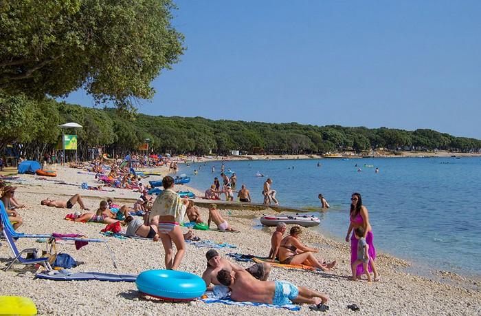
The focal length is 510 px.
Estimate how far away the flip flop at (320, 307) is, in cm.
713.7
